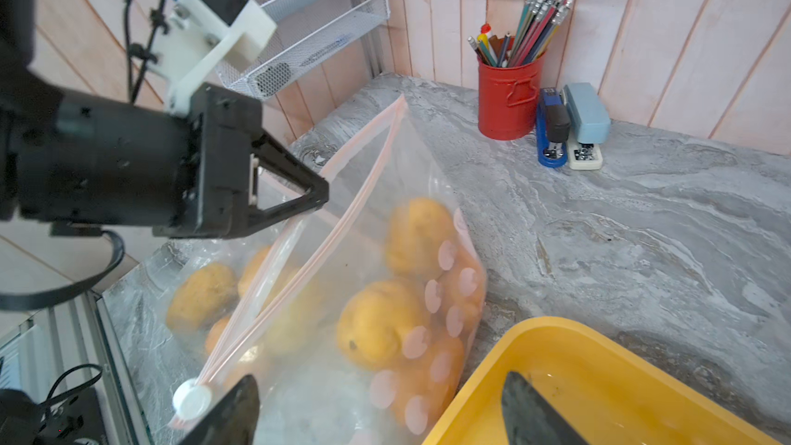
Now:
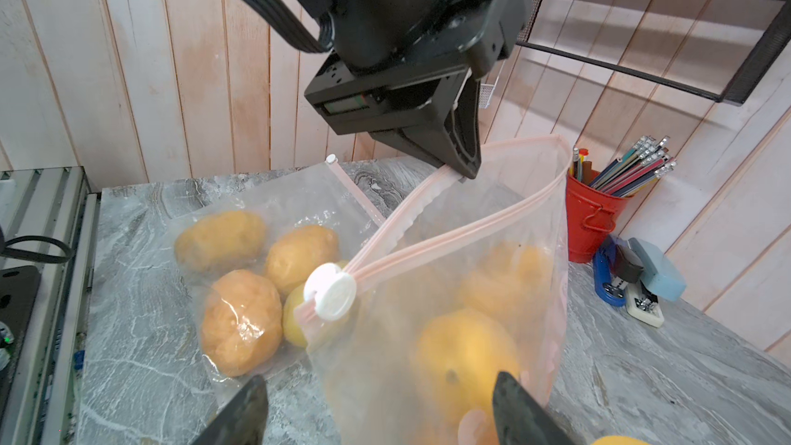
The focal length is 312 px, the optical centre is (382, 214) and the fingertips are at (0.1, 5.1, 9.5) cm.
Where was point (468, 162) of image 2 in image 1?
[309, 199]
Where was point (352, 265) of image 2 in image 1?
[204, 372]
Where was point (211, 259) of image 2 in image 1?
[197, 320]
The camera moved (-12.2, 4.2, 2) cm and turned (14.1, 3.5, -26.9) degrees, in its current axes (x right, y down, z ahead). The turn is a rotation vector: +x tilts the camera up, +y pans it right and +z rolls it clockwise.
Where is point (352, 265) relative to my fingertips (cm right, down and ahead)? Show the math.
Same point in image 1: (204, 372)
Lens distortion: small
Without the rotation = (204, 372) rotated by (-14.1, -3.5, 26.9) degrees = (69, 362)
Shift in x = 69 - 352 = -283 px
Pixels from centre = 69 - 382 = -313 px
Depth = (focal length * move right - pixels from centre * move ahead) / shift = (312 * (-12.2) - (-313) * 2) / (-283) = (-3806.4 - (-626)) / (-283) = -3180.4 / (-283) = 11.2 cm
Right of the camera = (x - centre x) * depth / focal length = (352 - 382) * 11.2 / 312 = -1.1 cm
Down from the camera = (y - centre y) * depth / focal length = (265 - 214) * 11.2 / 312 = 1.8 cm
From the fingertips = (right, down, depth) - fingertips = (-1.1, 1.8, 11.2) - (0.1, 5.1, 9.5) = (-1.2, -3.3, 1.7) cm
Between the fingers? no
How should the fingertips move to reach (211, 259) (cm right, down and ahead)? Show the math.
Same point in image 1: (197, 320)
Lens distortion: small
Without the rotation = (197, 320) rotated by (-14.1, -3.5, 26.9) degrees = (102, 300)
Shift in x = 102 - 211 = -109 px
Pixels from centre = 102 - 382 = -280 px
Depth = (focal length * move right - pixels from centre * move ahead) / shift = (312 * (-12.2) - (-280) * 2) / (-109) = (-3806.4 - (-560)) / (-109) = -3246.4 / (-109) = 29.8 cm
Right of the camera: about -16.3 cm
Down from the camera: about 4.0 cm
From the fingertips = (right, down, depth) - fingertips = (-16.3, 4.0, 29.8) - (0.1, 5.1, 9.5) = (-16.4, -1.1, 20.3) cm
Between the fingers? no
